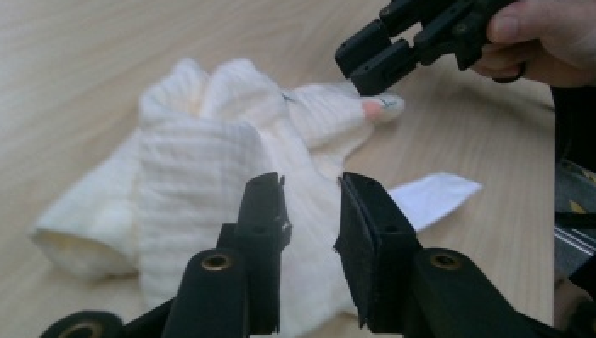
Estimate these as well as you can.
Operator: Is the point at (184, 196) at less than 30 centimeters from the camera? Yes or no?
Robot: yes
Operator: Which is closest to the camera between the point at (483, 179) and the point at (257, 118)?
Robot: the point at (257, 118)
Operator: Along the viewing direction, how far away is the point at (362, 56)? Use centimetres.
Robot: approximately 26.8 centimeters
